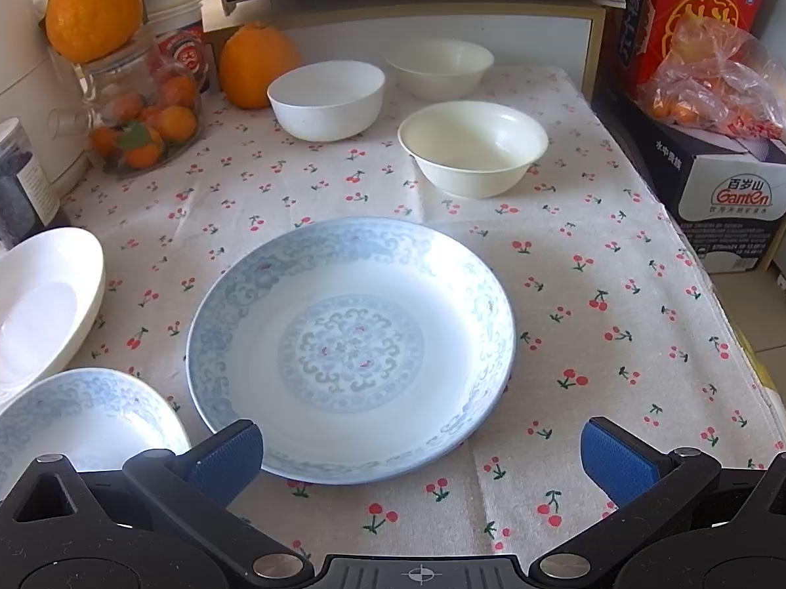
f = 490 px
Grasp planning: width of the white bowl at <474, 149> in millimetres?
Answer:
109 mm
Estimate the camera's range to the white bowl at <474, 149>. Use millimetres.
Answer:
404 mm
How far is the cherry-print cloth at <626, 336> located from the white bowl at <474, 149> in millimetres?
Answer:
212 mm
